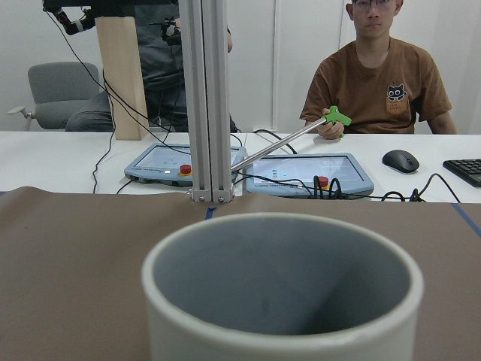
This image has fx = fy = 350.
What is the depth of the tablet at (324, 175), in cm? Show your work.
Actual span ≈ 27.6 cm
Opposite edges: (254, 175), (367, 175)
Span in pixels = 367 - 254 = 113 px
Distance from the camera = focal length · actual span / span in pixels = 350 · 27.6 / 113 = 85.5 cm
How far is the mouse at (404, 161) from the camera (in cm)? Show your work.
Actual span ≈ 9.5 cm
Opposite edges: (386, 153), (417, 168)
Span in pixels = √((417 - 386)² + (168 - 153)²) = 34 px
Distance from the camera = focal length · actual span / span in pixels = 350 · 9.5 / 34 = 97.8 cm
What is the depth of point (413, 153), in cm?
107.0
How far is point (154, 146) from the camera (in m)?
1.063
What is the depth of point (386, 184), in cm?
87.7
